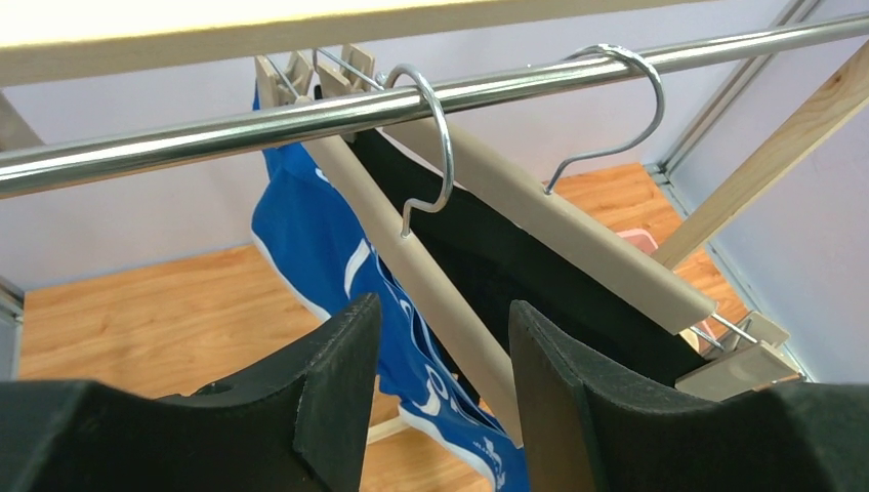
[request] In the image, is the metal rail at 205,128 up or down from the black underwear at 512,256?
[A] down
[B] up
[reply] [B]
[request] Could you check if the metal rail at 205,128 is to the left or right of the black underwear at 512,256 in this image?
[A] right
[B] left
[reply] [B]
[request] The metal rail at 205,128 stays put; to reach it, must the black underwear at 512,256 move farther from the camera or closer to it?
[A] farther
[B] closer
[reply] [B]
